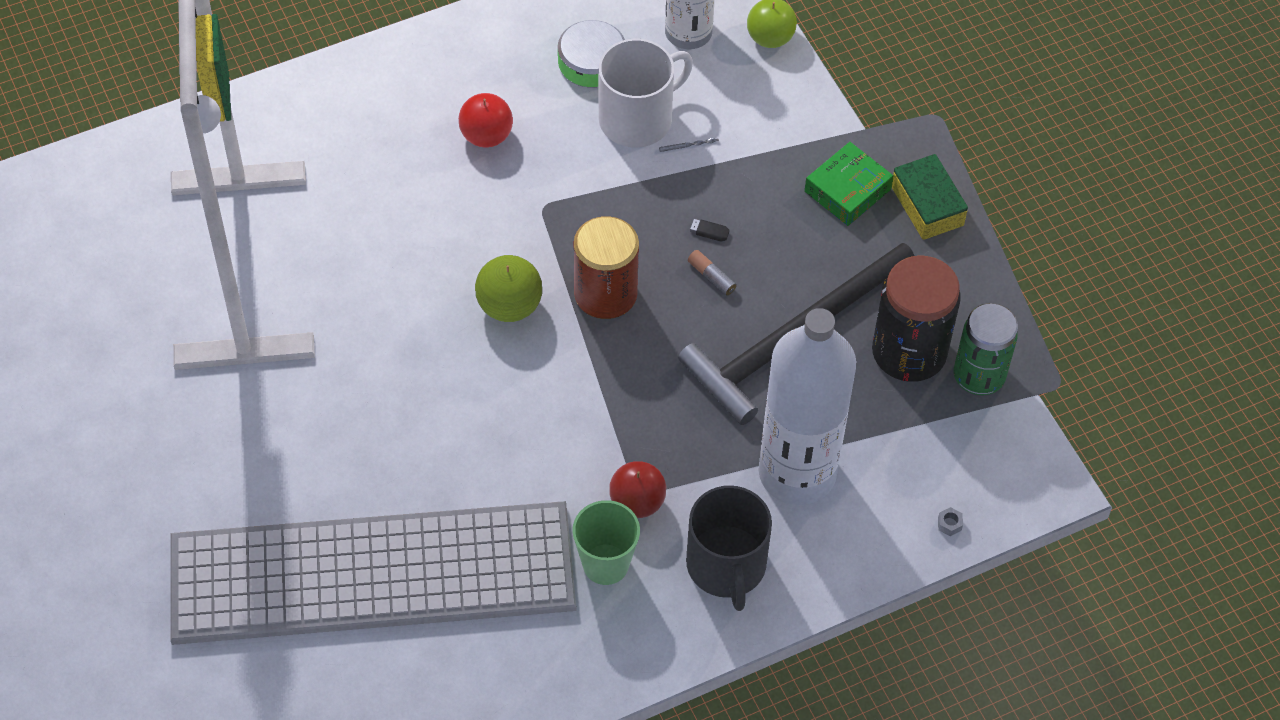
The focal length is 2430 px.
What's the distance from my viewpoint to the cup at (606, 540)? Tell me briefly.

2.66m, roughly.

Camera-to-mug at (638, 91) range? Tell me briefly.

It's about 3.00m away.

From where this photo was taken, how far away is the sponge at (929, 196)? Tell me briefly.

The camera is 2.88m from the sponge at (929, 196).

What's the distance from my viewpoint to the point at (766, 434)? Tell me briefly.

Around 2.63m.

